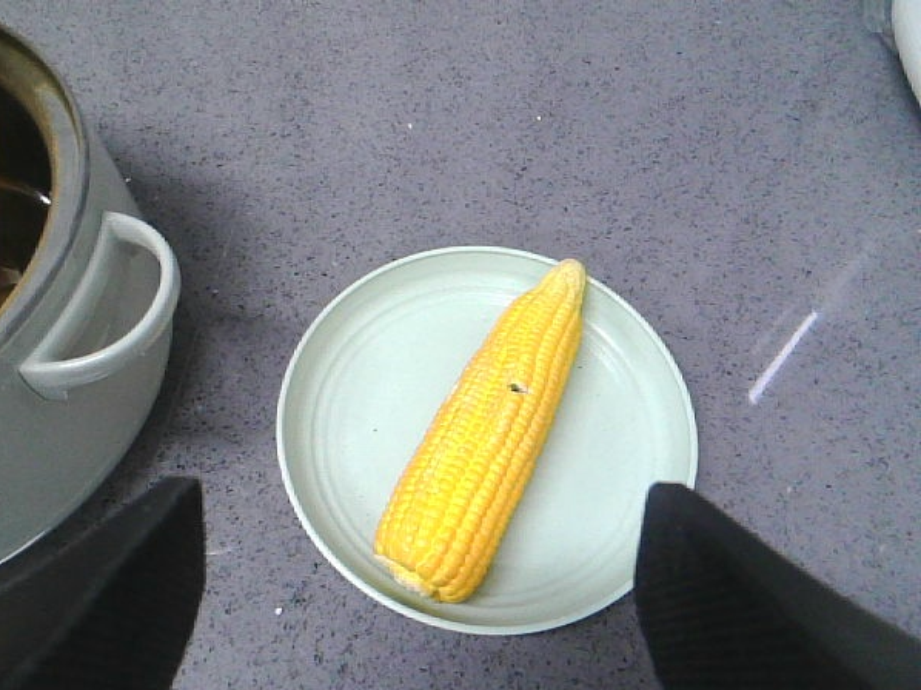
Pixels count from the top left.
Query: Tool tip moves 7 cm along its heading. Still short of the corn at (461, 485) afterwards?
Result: Yes
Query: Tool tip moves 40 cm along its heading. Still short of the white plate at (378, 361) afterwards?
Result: No
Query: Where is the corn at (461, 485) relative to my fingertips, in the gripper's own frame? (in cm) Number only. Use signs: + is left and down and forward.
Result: [-1.5, 9.7, 17.2]
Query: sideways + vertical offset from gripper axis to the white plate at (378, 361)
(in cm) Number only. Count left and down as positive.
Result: [2.3, 7.7]
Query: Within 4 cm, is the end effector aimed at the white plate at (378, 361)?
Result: No
